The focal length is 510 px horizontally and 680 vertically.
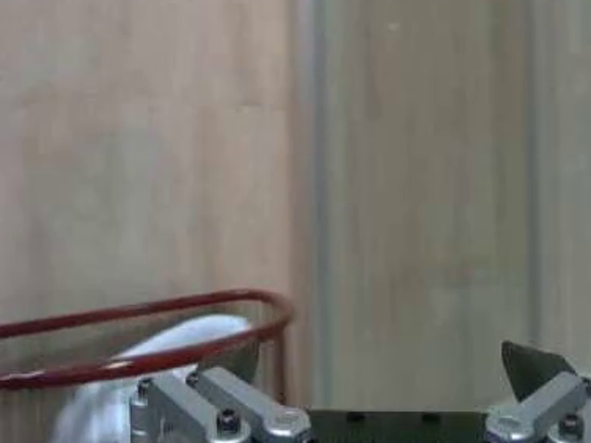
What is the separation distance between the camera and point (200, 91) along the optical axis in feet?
2.150

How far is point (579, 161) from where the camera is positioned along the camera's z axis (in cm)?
115.7

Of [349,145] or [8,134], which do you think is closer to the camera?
[8,134]

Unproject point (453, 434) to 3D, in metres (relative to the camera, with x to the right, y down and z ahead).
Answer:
(0.041, 0.042, 0.131)

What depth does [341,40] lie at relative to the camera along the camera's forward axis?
67.2 cm

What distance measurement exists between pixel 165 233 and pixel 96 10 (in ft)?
0.666

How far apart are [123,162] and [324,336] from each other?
318mm

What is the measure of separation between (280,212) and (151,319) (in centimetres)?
20.2

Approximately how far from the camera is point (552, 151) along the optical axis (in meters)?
1.080

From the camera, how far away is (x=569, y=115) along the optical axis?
1150 millimetres

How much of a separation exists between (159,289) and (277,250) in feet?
0.546

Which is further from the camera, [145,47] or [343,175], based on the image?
[343,175]

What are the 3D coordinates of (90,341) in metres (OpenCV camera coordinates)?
(-0.218, 0.096, 0.582)

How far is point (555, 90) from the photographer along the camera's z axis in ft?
3.615

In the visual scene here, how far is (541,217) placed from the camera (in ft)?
3.320

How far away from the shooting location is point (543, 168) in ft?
3.421

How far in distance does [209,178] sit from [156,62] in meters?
0.123

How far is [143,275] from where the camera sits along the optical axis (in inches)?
24.30

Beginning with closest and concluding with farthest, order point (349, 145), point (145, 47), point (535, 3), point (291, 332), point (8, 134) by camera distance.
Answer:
point (8, 134)
point (145, 47)
point (349, 145)
point (291, 332)
point (535, 3)

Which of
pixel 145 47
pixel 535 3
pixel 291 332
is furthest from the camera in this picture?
pixel 535 3

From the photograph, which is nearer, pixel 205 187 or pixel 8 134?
pixel 8 134

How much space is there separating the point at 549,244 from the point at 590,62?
37.1 centimetres

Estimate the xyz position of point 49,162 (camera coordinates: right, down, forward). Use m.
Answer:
(-0.254, -0.047, 0.563)
